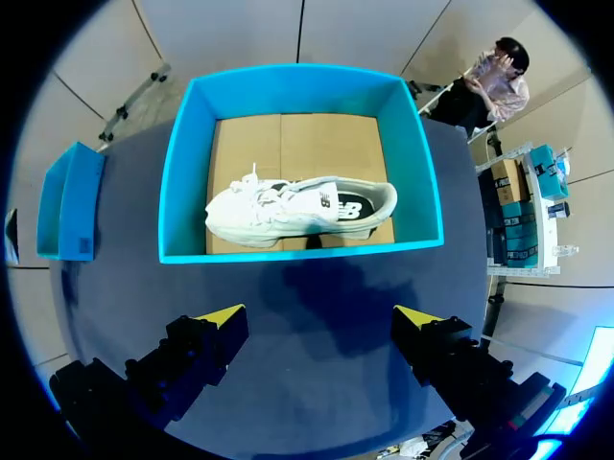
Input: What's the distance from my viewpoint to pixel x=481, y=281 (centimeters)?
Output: 40.7
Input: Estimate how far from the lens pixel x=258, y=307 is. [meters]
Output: 0.334
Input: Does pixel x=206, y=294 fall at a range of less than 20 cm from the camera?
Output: No
